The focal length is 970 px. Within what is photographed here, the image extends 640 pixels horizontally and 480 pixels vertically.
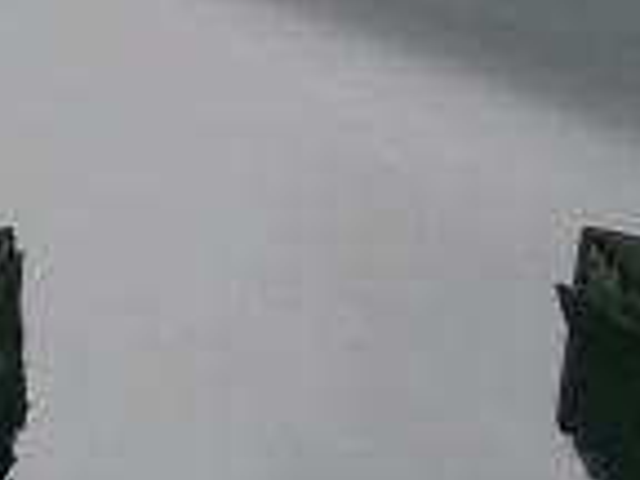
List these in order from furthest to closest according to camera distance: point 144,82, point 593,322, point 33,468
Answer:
1. point 144,82
2. point 33,468
3. point 593,322

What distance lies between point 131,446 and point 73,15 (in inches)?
5.49

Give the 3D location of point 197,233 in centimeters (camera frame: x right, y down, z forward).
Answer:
(-3.0, -0.2, 23.4)

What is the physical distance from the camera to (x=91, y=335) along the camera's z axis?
0.229 metres

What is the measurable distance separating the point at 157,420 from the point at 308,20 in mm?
112

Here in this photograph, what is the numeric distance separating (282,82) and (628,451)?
17.1 centimetres

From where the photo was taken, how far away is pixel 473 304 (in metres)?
0.205

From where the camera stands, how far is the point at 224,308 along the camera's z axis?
222 mm

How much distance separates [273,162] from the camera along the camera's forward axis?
0.237 metres

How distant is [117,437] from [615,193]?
0.119m

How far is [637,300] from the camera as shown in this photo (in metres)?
0.092

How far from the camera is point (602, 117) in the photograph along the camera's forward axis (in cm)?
21.7

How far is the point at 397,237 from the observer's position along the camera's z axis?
218mm

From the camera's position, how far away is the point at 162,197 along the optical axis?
0.242m

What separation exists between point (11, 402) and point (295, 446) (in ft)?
0.394

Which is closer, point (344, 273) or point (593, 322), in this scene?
point (593, 322)

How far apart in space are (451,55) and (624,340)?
15.3 centimetres

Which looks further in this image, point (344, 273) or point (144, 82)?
point (144, 82)

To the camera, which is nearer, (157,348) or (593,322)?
(593,322)

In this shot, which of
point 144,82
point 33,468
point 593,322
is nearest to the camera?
point 593,322

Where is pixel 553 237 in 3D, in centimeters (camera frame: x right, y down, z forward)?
(4.8, 0.0, 20.7)

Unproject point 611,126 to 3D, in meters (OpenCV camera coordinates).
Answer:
(0.062, -0.024, 0.216)

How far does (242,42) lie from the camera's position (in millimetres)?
259
